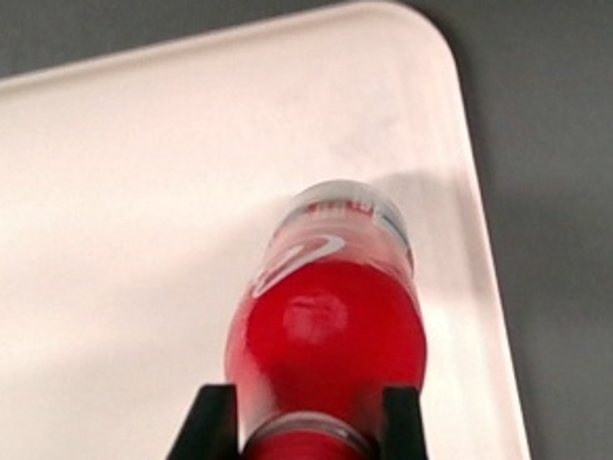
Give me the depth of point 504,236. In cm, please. around 33.7 cm
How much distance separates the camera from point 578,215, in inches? around 13.0 in
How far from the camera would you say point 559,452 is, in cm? around 35.2 cm
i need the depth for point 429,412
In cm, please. around 35.4 cm
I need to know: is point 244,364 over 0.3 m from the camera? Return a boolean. false
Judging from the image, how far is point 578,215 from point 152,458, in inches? around 8.5 in
